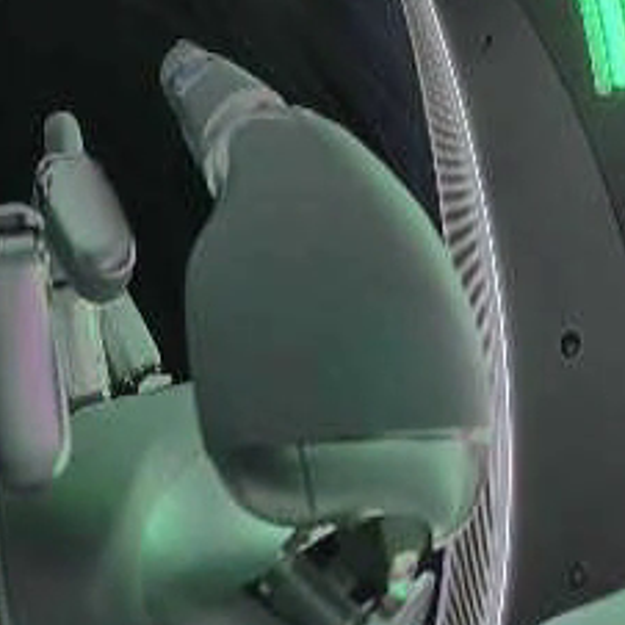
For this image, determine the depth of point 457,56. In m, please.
2.15 m.
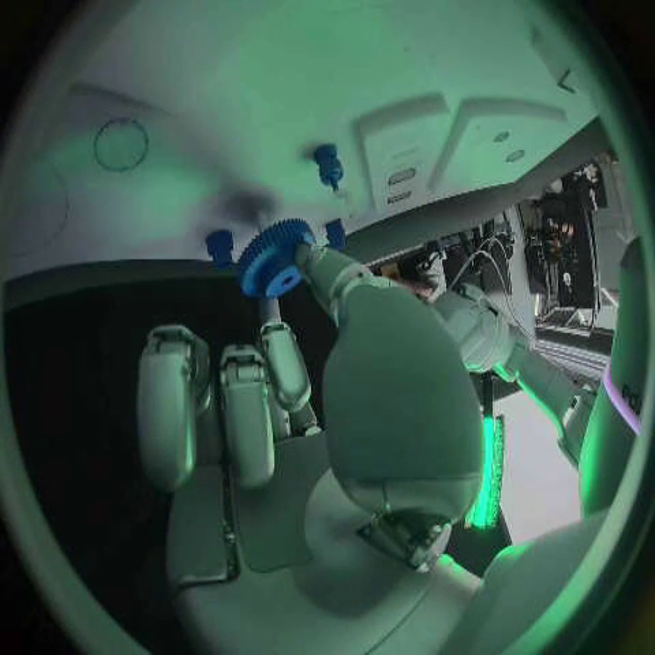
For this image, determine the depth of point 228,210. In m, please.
0.11 m.
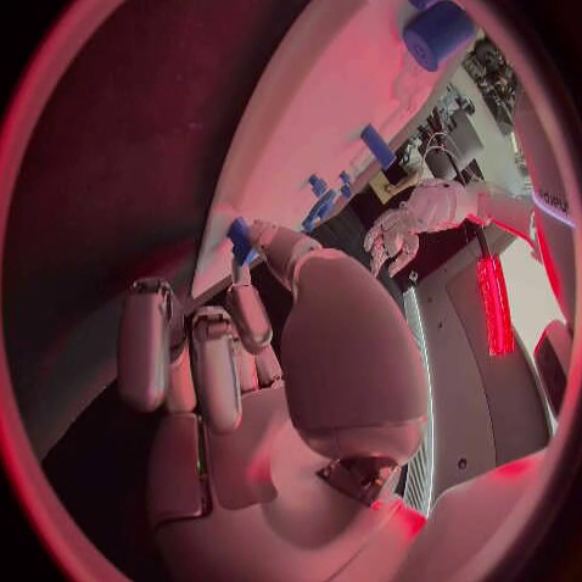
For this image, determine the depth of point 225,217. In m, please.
0.11 m.
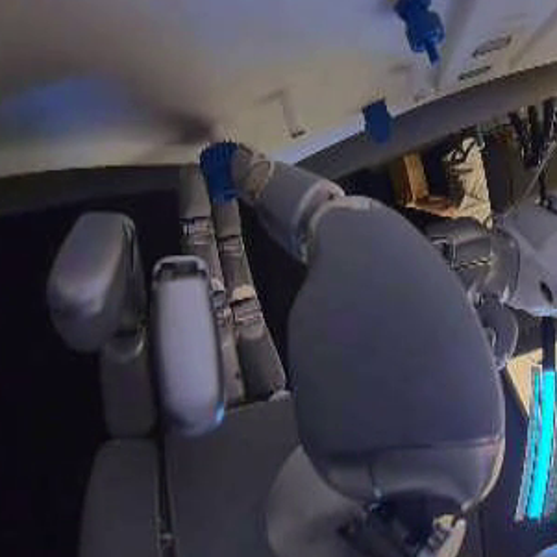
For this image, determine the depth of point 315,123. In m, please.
0.16 m.
